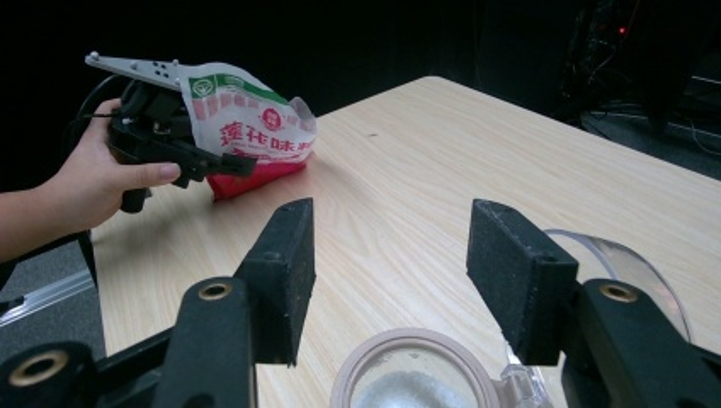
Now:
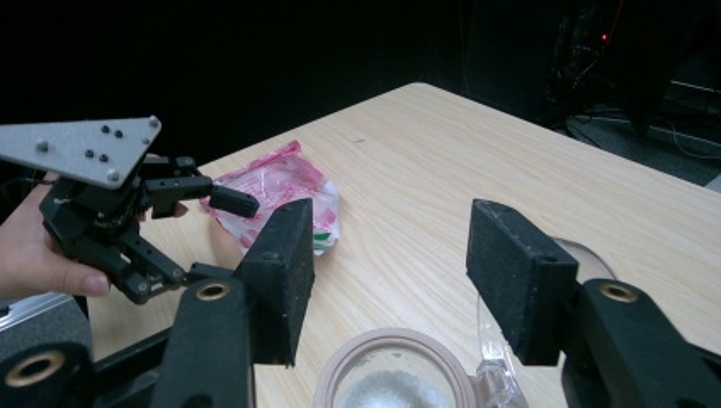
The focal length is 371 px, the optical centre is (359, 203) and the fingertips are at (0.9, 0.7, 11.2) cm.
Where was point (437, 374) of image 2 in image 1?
[457, 376]
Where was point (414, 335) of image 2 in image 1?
[431, 335]
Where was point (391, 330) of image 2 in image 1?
[409, 330]
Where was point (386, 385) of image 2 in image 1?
[403, 386]
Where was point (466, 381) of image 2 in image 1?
[489, 385]
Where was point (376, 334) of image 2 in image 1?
[394, 334]
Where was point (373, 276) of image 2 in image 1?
[387, 273]
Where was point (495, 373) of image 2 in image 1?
[521, 378]
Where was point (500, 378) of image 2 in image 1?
[527, 384]
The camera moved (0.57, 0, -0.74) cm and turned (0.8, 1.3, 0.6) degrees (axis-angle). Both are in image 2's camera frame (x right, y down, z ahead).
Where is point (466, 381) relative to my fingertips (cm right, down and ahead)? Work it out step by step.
Same point in image 1: (489, 385)
Lens distortion: small
Without the rotation = (489, 385) rotated by (-0.8, -1.3, -0.6) degrees = (482, 389)
Disparity in x = 482 − 466 = 16 px
Pixels from centre = 482 − 359 = 123 px
Depth = (focal length × move right − pixels from centre × move ahead) / disparity = (371 × 0.57 − 123 × (-0.74)) / 16 = (211.47 − (-91.02)) / 16 = 302.49 / 16 = 18.9 cm
Right of the camera = (x − centre x) × depth / focal length = (466 − 359) × 18.9 / 371 = 5.5 cm
Down from the camera = (y − centre y) × depth / focal length = (381 − 203) × 18.9 / 371 = 9.1 cm
Offset = (right, down, depth) − fingertips = (5.5, 9.1, 18.9) − (0.9, 0.7, 11.2) = (4.6, 8.4, 7.7) cm
Between the fingers? no
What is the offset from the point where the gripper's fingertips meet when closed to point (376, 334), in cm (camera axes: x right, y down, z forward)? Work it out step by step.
Same point in image 1: (394, 334)
Lens distortion: small
Without the rotation = (394, 334) rotated by (-0.8, -1.3, -0.6) degrees = (387, 339)
Disparity in x = 387 − 376 = 11 px
Pixels from centre = 387 − 359 = 28 px
Depth = (focal length × move right − pixels from centre × move ahead) / disparity = (371 × 0.57 − 28 × (-0.74)) / 11 = (211.47 − (-20.72)) / 11 = 232.19 / 11 = 21.1 cm
Right of the camera = (x − centre x) × depth / focal length = (376 − 359) × 21.1 / 371 = 1.0 cm
Down from the camera = (y − centre y) × depth / focal length = (334 − 203) × 21.1 / 371 = 7.5 cm
Offset = (right, down, depth) − fingertips = (1.0, 7.5, 21.1) − (0.9, 0.7, 11.2) = (0.1, 6.8, 9.9) cm
Between the fingers? no
